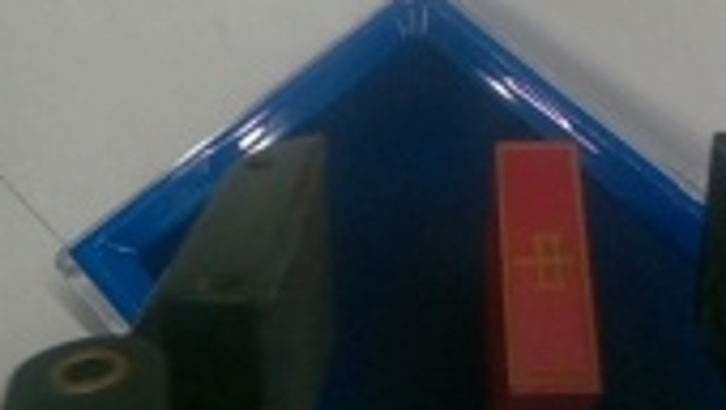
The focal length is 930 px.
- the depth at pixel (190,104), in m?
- about 0.191m
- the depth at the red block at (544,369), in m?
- about 0.104m
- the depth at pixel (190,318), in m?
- about 0.072m
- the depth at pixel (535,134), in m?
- about 0.165m
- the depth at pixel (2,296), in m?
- about 0.175m
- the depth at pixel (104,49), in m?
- about 0.199m
